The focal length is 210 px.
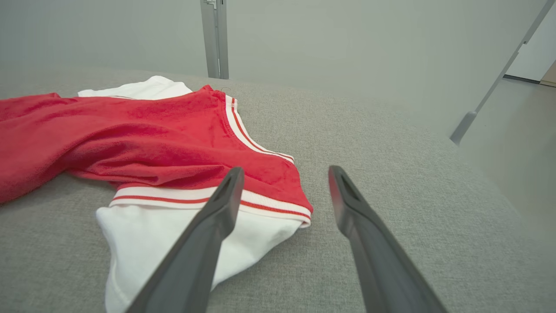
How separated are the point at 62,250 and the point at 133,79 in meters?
0.328

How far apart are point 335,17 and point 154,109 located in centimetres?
62.4

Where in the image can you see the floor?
(512, 144)

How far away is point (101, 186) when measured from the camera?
0.639 feet

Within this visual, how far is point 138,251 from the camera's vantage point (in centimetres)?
13.5

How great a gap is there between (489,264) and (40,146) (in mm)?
413

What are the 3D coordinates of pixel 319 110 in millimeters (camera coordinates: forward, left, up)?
(362, -70, 76)

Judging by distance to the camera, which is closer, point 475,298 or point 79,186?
point 475,298

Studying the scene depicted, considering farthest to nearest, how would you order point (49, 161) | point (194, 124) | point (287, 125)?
point (287, 125) → point (194, 124) → point (49, 161)

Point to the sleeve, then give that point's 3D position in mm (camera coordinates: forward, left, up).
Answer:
(143, 235), at (143, 91, -54)

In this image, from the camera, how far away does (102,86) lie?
346 mm

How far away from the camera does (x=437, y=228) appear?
0.680 ft

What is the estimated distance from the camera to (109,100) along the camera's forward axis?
25.0 cm

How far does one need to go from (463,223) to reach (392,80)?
673 millimetres

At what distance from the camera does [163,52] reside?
2.334ft

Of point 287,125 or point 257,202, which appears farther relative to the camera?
point 287,125

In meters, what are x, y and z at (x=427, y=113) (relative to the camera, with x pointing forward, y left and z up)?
(0.829, -0.588, 0.165)

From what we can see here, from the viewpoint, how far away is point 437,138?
35.3 centimetres

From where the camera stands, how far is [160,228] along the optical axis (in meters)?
0.149
